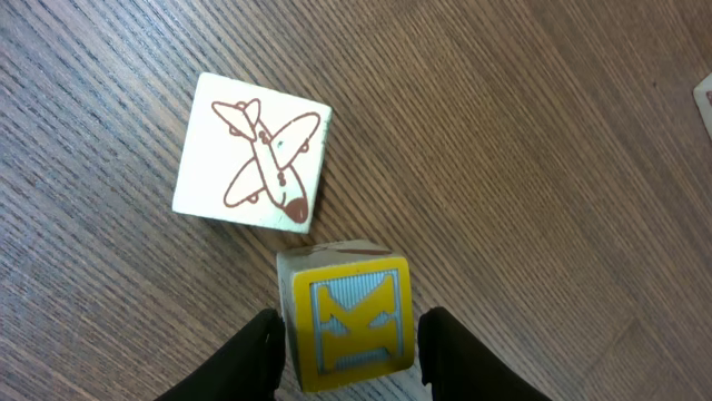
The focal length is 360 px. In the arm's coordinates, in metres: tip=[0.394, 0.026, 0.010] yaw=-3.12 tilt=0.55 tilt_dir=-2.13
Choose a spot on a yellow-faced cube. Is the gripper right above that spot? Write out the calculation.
Yellow-faced cube: at (345, 279)
Where the gripper would land: (353, 329)
Error right in the image ~ -0.006 m
Error up in the image ~ 0.015 m
Image right, in the arm's axes = (cos(yaw), sin(yaw)) = (cos(-3.12), sin(-3.12)) = (-1.000, -0.022)
Image up, in the arm's axes = (-sin(yaw), cos(yaw)) = (0.022, -1.000)
Move = error right * image right + error up * image up = -0.006 * (-1.000, -0.022) + 0.015 * (0.022, -1.000) = (0.006, -0.015) m
Target = tip + move = (0.394, 0.026) + (0.006, -0.015) = (0.400, 0.011) m
Length of the move = sqrt(0.006**2 + (-0.015)**2) = 0.016 m
Lined up (within 0.02 m)? 0.016 < 0.02, so yes
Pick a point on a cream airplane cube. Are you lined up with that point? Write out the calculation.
Cream airplane cube: at (256, 137)
Where the gripper would land: (353, 329)
Error right in the image ~ -0.026 m
Error up in the image ~ 0.048 m
Image right, in the arm's axes = (cos(yaw), sin(yaw)) = (cos(-3.12), sin(-3.12)) = (-1.000, -0.022)
Image up, in the arm's axes = (-sin(yaw), cos(yaw)) = (0.022, -1.000)
Move = error right * image right + error up * image up = -0.026 * (-1.000, -0.022) + 0.048 * (0.022, -1.000) = (0.027, -0.047) m
Target = tip + move = (0.394, 0.026) + (0.027, -0.047) = (0.421, -0.021) m
Length of the move = sqrt(0.027**2 + (-0.047)**2) = 0.054 m
Lined up (within 0.02 m)? 0.054 >= 0.02, so no
